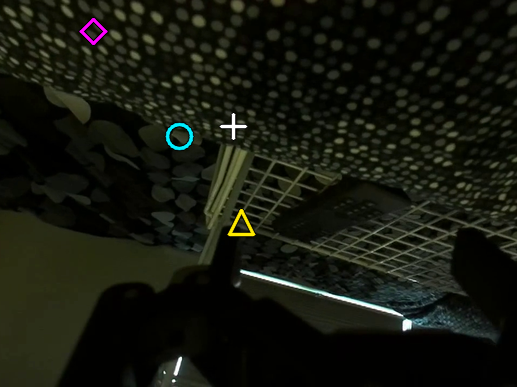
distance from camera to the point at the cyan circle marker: 0.618 m
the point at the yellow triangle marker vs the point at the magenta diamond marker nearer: The point at the magenta diamond marker
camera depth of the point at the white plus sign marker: 0.198 m
